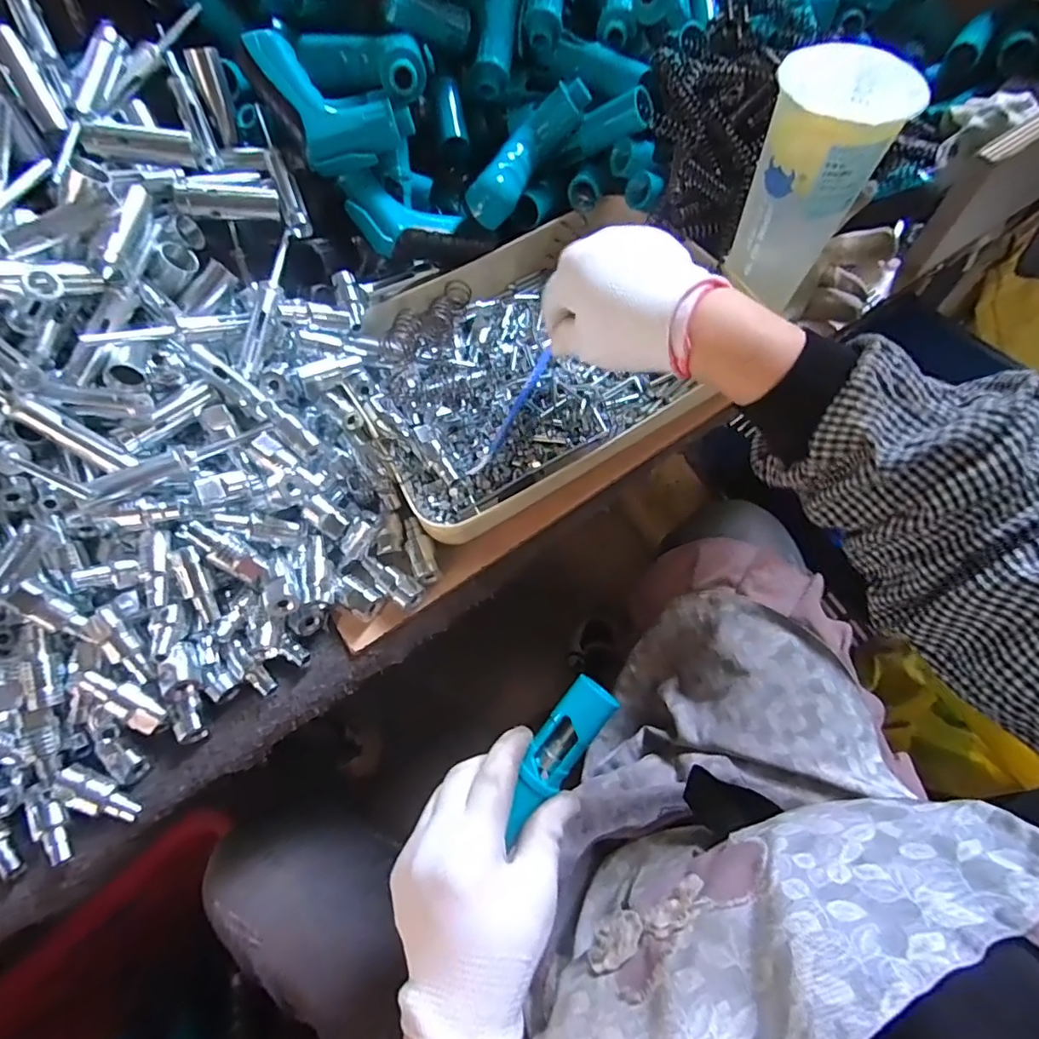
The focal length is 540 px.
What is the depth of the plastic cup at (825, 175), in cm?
39.6
